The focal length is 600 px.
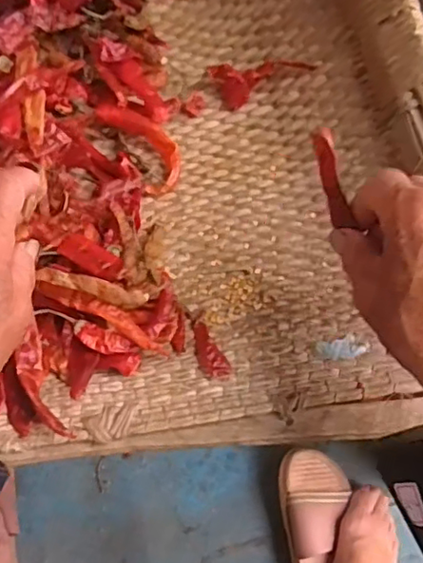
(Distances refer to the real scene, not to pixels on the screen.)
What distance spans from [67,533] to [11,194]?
532 millimetres

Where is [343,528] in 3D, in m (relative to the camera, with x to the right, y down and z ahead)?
(0.160, 0.298, 0.680)

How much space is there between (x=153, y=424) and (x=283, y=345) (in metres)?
0.103

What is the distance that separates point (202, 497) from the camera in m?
0.727

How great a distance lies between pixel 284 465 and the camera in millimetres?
700

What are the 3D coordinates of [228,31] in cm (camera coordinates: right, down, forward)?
(1.3, -19.7, 53.8)

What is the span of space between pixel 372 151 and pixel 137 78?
0.183 meters

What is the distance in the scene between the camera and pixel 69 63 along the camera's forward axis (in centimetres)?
50.4

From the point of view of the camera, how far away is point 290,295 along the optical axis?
421 mm

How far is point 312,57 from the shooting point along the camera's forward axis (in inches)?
19.20

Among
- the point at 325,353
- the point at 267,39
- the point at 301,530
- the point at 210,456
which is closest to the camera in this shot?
the point at 325,353

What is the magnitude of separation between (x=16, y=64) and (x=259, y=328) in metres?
0.268

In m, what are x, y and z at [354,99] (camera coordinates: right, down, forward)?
(0.102, -0.125, 0.464)

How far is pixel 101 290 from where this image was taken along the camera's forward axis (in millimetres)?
377

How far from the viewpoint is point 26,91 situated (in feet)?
1.500

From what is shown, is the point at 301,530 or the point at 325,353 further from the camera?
the point at 301,530

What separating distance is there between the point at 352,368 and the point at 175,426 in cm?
12.0

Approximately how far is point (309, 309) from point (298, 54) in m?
0.204

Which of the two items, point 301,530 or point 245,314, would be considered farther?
point 301,530

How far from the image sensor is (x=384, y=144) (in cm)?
44.6

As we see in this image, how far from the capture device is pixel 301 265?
43.5cm

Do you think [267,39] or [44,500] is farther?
[44,500]

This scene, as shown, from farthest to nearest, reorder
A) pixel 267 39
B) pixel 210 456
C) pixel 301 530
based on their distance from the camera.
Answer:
pixel 210 456 → pixel 301 530 → pixel 267 39
